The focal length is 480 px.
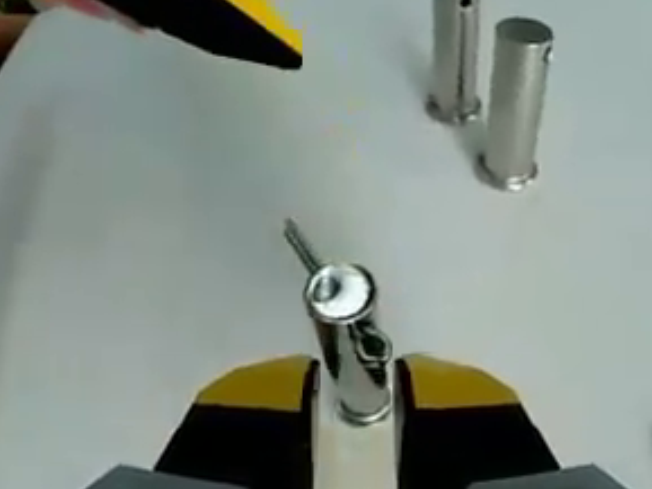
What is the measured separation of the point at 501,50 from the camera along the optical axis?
0.450 ft

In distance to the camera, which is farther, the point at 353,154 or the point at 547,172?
the point at 353,154

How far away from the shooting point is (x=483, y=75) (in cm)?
22.6

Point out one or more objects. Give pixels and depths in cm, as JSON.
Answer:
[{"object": "thin cotter pin", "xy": [298, 249], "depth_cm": 17.0}]

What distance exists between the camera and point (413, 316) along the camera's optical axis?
0.152 metres

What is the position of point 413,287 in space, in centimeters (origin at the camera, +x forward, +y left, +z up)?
(15.8, -2.9, -1.5)

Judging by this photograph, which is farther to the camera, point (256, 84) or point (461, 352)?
point (256, 84)

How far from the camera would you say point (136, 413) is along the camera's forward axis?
14.1 cm

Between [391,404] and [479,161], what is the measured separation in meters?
0.108

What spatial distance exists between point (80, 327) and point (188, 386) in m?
0.053

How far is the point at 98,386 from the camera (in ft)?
0.485

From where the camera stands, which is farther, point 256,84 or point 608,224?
point 256,84

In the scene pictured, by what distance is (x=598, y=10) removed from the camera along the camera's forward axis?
0.259 metres

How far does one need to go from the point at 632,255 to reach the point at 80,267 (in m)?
0.215

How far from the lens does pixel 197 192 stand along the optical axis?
20.1cm

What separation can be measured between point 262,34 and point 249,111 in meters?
0.104

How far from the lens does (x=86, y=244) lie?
0.622ft

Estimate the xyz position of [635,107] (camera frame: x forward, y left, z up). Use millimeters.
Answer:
(196, -155, 61)
